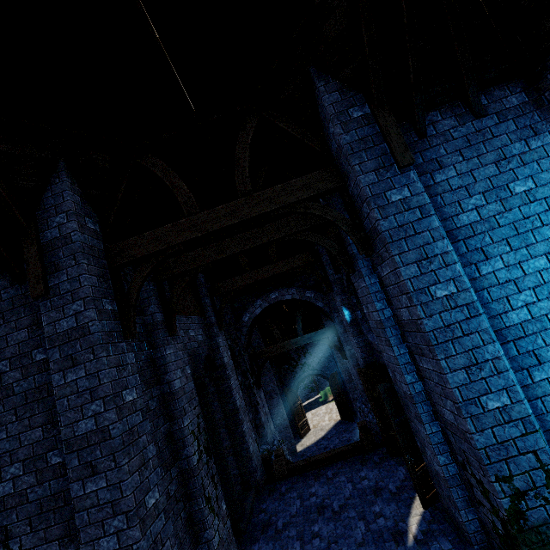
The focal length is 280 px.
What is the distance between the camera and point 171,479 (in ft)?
16.6

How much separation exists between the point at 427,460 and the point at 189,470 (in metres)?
4.81

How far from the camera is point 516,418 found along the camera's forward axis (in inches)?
134

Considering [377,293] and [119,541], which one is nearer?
[119,541]

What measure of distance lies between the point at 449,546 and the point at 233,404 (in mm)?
6230

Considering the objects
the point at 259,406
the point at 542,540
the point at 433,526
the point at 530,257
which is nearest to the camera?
the point at 542,540

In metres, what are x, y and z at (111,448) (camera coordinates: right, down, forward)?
(-2.25, 2.37, 3.77)

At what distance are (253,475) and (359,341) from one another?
5.48m

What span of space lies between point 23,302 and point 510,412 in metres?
7.31

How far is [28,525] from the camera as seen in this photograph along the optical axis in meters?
3.97

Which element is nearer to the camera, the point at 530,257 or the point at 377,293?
the point at 530,257

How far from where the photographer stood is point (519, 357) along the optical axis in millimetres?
3775

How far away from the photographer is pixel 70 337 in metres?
4.09

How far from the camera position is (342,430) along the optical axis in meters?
18.4

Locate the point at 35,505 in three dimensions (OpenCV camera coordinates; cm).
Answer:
(-349, 336, 401)

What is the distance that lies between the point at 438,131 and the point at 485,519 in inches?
227

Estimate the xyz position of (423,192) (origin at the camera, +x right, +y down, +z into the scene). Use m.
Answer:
(2.15, -1.19, 3.99)

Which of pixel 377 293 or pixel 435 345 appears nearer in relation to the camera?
pixel 435 345

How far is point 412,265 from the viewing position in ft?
12.6

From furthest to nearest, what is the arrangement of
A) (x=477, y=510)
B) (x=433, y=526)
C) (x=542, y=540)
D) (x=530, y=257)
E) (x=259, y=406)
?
(x=259, y=406) → (x=433, y=526) → (x=477, y=510) → (x=530, y=257) → (x=542, y=540)

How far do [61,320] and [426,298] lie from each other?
531cm

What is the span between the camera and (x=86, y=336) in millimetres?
4074

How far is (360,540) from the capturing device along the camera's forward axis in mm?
5742
